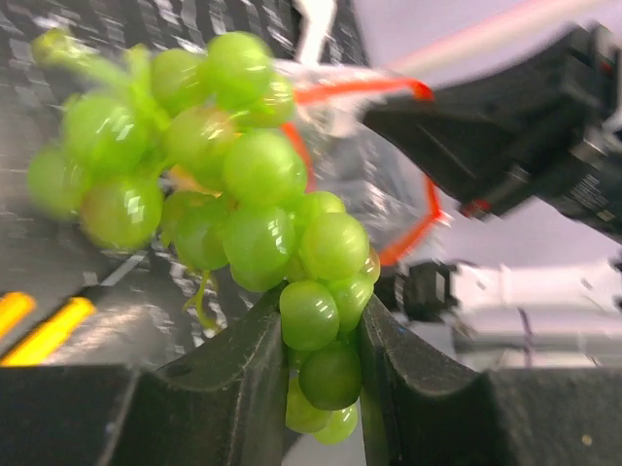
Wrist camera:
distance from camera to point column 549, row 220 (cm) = 73.7
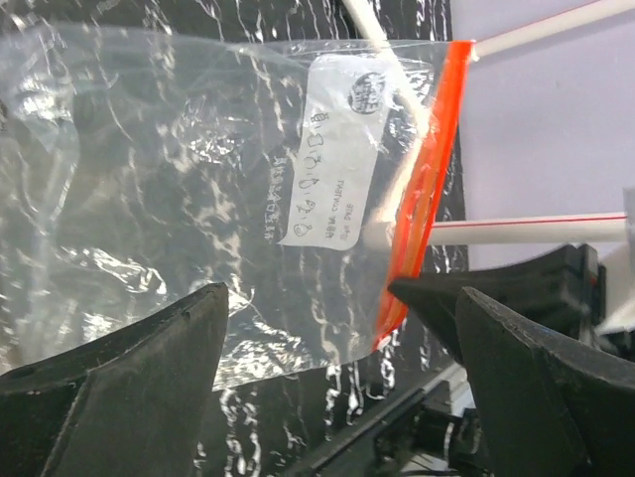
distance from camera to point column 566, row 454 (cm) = 7.1
